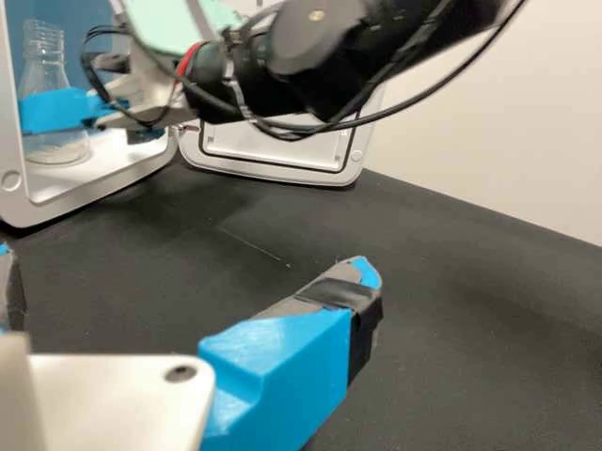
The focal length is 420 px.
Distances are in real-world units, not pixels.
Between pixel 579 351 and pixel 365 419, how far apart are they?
0.807 feet

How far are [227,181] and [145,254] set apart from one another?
0.196 m

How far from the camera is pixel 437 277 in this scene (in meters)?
0.457

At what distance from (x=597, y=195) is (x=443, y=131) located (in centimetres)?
24.9

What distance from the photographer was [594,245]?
2.030 ft

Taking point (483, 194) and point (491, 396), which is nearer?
point (491, 396)

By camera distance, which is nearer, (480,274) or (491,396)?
(491,396)

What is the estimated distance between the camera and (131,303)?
33.6cm

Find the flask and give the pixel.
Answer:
(43,67)

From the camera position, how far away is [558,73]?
572 millimetres

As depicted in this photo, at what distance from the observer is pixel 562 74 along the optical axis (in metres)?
0.572

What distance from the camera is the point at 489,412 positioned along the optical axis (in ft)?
1.021

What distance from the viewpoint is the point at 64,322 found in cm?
30.6

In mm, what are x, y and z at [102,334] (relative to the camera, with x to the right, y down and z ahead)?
(-140, 77, 303)

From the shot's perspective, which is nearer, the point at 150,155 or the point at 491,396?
the point at 491,396

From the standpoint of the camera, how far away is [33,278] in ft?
1.110

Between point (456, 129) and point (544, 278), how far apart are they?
0.251m

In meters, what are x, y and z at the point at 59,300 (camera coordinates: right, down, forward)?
(-0.182, 0.056, 0.324)
